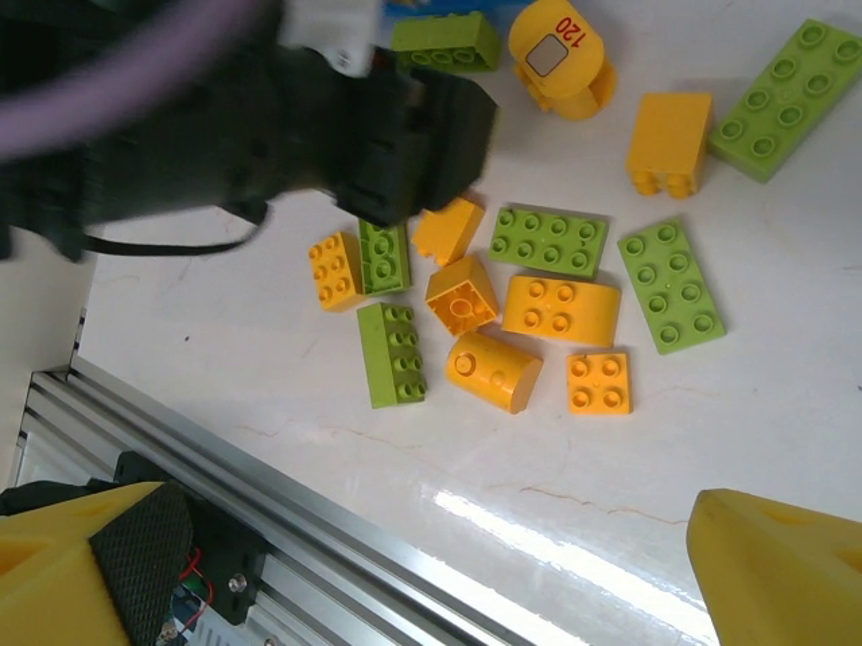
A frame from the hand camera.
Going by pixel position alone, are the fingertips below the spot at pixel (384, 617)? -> no
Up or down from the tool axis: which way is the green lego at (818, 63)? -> up
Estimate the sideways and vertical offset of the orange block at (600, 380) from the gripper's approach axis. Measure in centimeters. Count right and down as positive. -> (8.7, 8.0)
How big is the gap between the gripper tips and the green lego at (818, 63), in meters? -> 0.265
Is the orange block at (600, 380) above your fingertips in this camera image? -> yes
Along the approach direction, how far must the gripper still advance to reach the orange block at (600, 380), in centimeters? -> 16.7
